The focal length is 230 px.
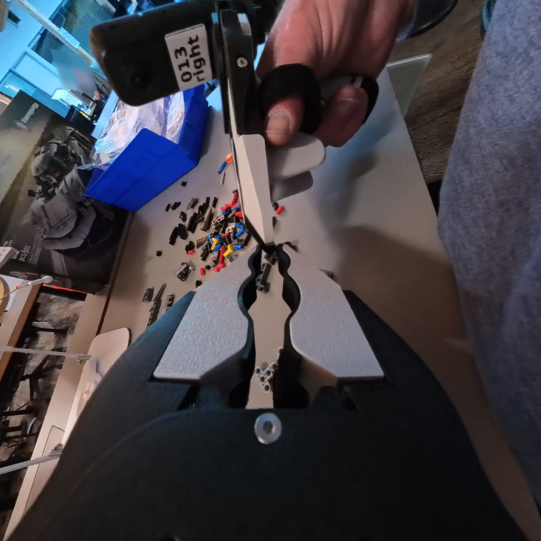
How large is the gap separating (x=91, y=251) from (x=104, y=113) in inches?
96.54

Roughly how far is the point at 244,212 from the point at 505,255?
0.422 feet

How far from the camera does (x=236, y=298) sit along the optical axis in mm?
91

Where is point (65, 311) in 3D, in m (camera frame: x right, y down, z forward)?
(-3.269, 0.649, 3.620)

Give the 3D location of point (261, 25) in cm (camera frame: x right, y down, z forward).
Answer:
(-0.7, -18.0, 16.6)

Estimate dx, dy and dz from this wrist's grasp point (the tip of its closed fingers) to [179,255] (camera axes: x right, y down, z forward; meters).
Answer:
(-0.147, -0.009, 0.216)

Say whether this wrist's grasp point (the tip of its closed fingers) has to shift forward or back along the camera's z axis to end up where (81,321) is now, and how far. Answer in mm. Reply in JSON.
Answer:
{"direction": "forward", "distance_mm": 408}

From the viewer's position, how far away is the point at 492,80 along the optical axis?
0.095 m

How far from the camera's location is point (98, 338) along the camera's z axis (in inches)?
17.57

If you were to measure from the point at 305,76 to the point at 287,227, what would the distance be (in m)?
0.131

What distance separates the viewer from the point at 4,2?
4424 mm

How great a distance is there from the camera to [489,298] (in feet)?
0.329

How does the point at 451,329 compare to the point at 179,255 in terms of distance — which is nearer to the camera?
the point at 451,329

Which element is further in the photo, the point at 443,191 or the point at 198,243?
the point at 198,243

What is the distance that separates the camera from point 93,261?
0.520 meters

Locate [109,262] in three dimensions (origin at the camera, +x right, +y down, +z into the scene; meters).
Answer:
(-0.386, -0.020, 0.545)

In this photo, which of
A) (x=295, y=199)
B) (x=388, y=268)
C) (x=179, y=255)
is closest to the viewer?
(x=388, y=268)

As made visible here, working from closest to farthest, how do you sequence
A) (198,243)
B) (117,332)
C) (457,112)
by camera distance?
(198,243) < (117,332) < (457,112)

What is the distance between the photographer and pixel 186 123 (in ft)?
1.342

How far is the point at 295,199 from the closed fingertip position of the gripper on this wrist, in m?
0.119

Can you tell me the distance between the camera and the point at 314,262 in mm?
208

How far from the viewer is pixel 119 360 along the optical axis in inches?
2.67

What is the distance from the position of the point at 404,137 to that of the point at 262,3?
1.497 metres

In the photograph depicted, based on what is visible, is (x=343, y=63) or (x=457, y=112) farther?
(x=457, y=112)

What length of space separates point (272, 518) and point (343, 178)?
23.4 cm

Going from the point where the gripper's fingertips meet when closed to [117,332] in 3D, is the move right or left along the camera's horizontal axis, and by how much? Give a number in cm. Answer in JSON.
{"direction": "left", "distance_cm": 27.1}

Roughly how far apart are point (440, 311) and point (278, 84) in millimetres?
165
